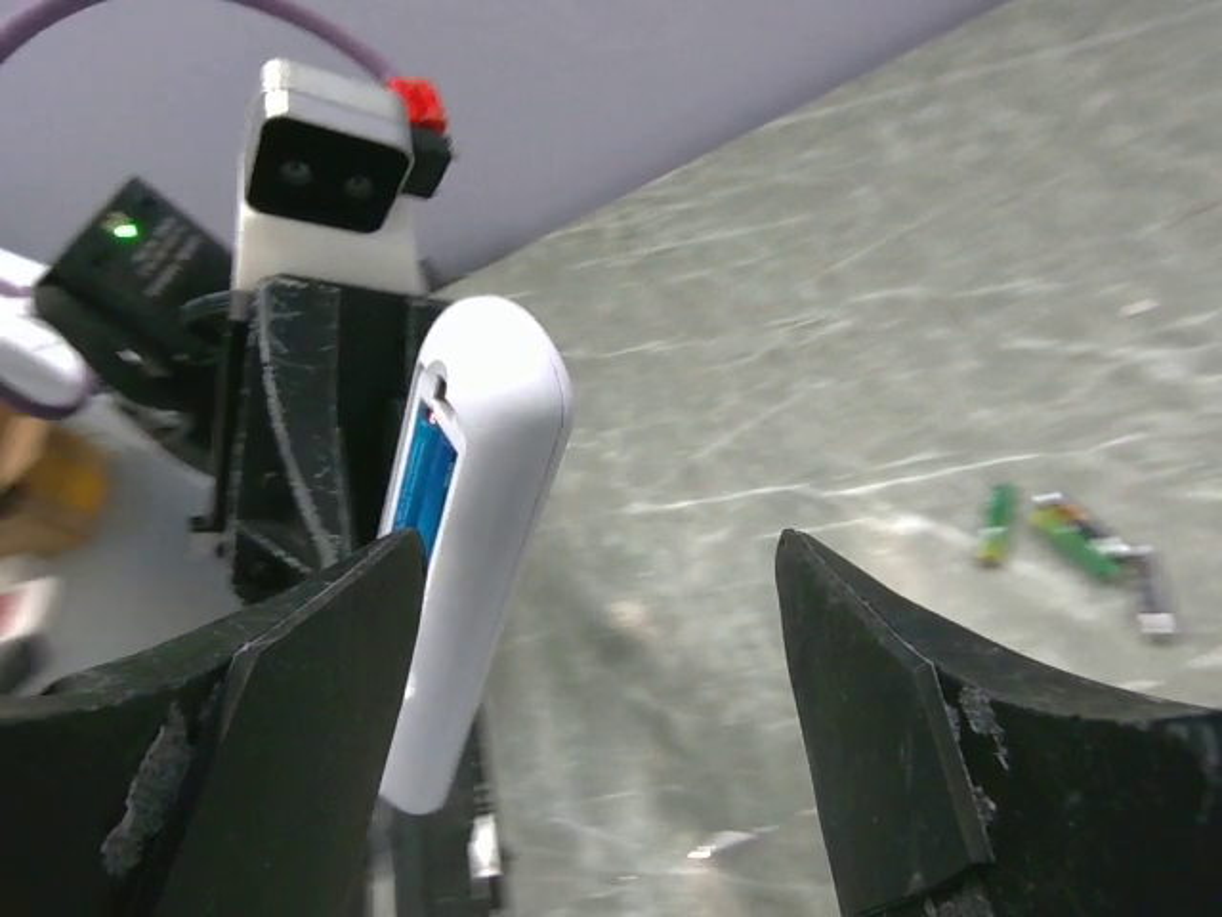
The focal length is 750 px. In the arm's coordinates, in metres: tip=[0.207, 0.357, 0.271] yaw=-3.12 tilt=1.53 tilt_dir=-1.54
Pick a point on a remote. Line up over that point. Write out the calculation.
Remote: at (480, 556)
Where the gripper would land: (823, 814)
Error right in the picture ≈ -0.027 m
Error up in the picture ≈ 0.003 m
Picture right, in the arm's axes = (cos(yaw), sin(yaw)) = (cos(-3.12), sin(-3.12)) = (-1.000, -0.022)
Picture up, in the arm's axes = (-sin(yaw), cos(yaw)) = (0.022, -1.000)
Move = error right · picture right + error up · picture up = -0.027 · (-1.000, -0.022) + 0.003 · (0.022, -1.000) = (0.027, -0.002) m
Goal = tip + move = (0.207, 0.357) + (0.027, -0.002) = (0.234, 0.355) m
Distance to move = √(0.027² + (-0.002)²) = 0.027 m
Lined up already (within 0.02 m)? 0.027 ≥ 0.02, so no
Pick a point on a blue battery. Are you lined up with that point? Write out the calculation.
Blue battery: at (424, 480)
Where the gripper would land: (823, 814)
Error right in the picture ≈ -0.039 m
Error up in the picture ≈ 0.020 m
Picture right, in the arm's axes = (cos(yaw), sin(yaw)) = (cos(-3.12), sin(-3.12)) = (-1.000, -0.022)
Picture up, in the arm's axes = (-sin(yaw), cos(yaw)) = (0.022, -1.000)
Move = error right · picture right + error up · picture up = -0.039 · (-1.000, -0.022) + 0.020 · (0.022, -1.000) = (0.039, -0.019) m
Goal = tip + move = (0.207, 0.357) + (0.039, -0.019) = (0.246, 0.338) m
Distance to move = √(0.039² + (-0.019)²) = 0.043 m
Lined up (within 0.02 m)? 0.043 ≥ 0.02, so no
